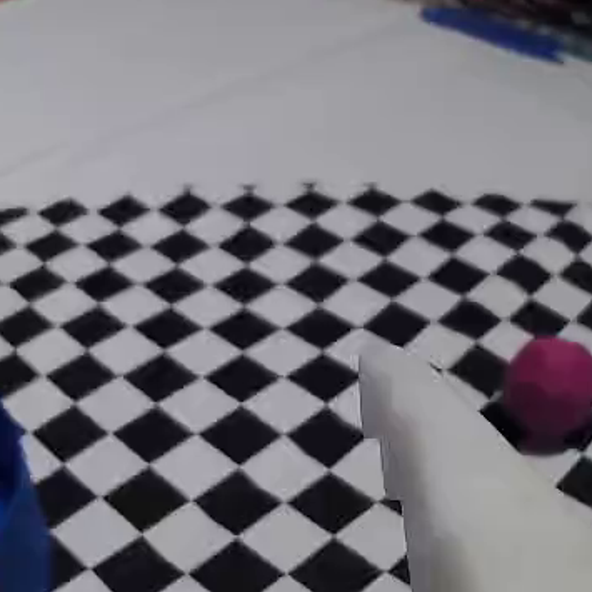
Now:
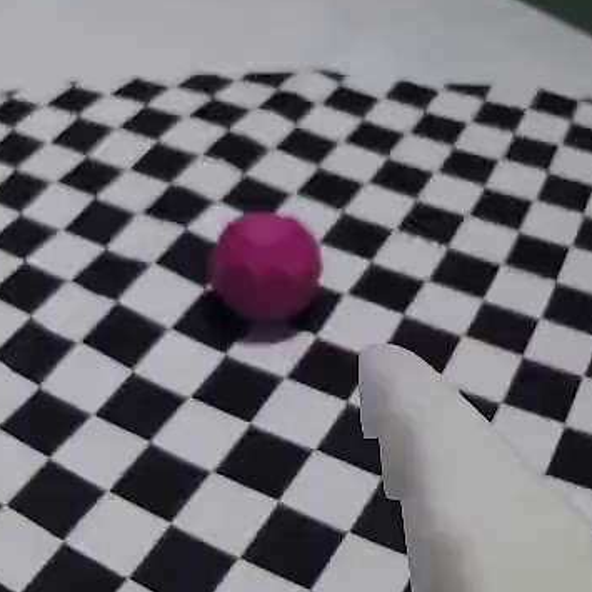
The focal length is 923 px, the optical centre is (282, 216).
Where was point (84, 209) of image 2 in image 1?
[381, 310]
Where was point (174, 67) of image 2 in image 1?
[466, 185]
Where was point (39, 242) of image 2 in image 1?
[336, 335]
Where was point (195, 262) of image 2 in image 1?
[484, 375]
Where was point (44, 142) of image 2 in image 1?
[343, 239]
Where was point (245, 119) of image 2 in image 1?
[533, 244]
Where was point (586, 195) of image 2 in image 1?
out of view
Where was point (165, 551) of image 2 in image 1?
out of view
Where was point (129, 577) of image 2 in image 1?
out of view
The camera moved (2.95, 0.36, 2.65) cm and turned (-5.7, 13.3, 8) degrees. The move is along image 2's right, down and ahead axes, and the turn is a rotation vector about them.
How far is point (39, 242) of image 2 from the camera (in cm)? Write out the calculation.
Same point in image 1: (336, 335)
Lens distortion: too large to triangulate
Depth ≈ 30.8 cm
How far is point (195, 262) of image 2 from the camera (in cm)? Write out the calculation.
Same point in image 1: (484, 375)
Lens distortion: too large to triangulate
Depth ≈ 30.1 cm
